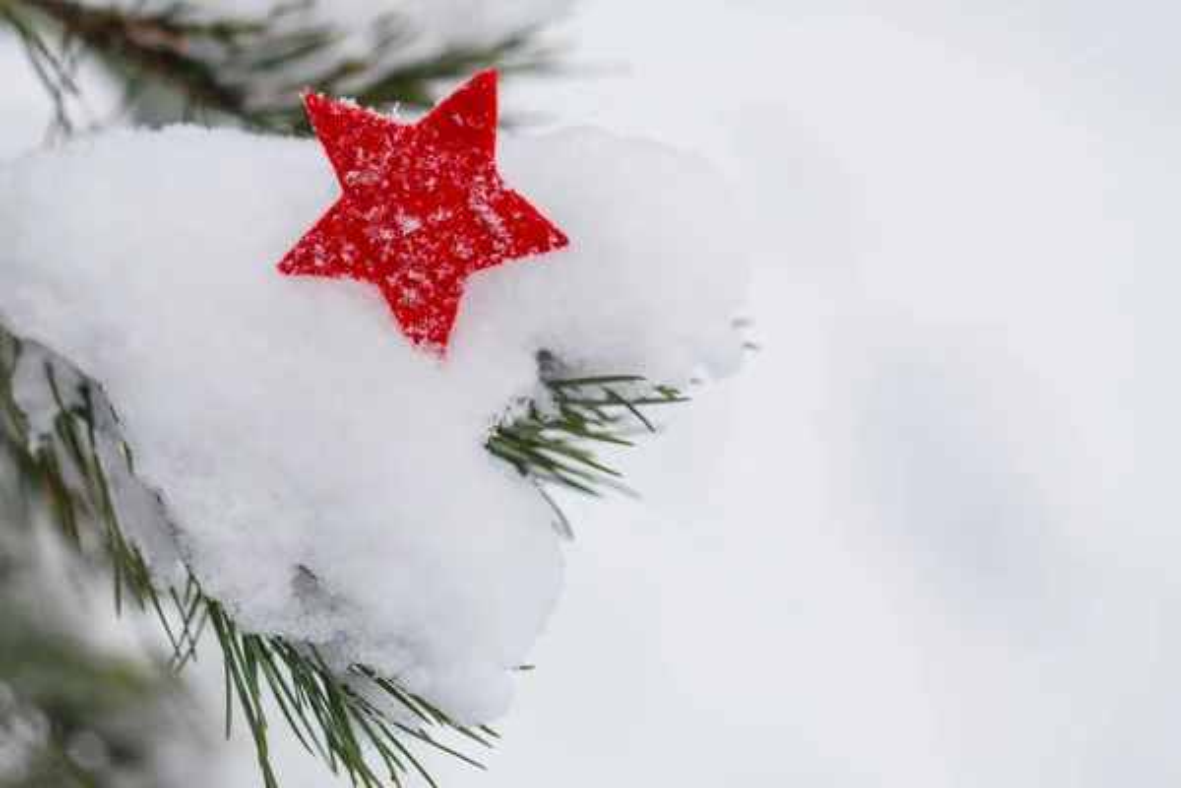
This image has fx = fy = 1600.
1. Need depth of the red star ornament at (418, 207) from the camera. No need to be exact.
27 centimetres
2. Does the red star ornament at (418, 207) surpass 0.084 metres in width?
nope
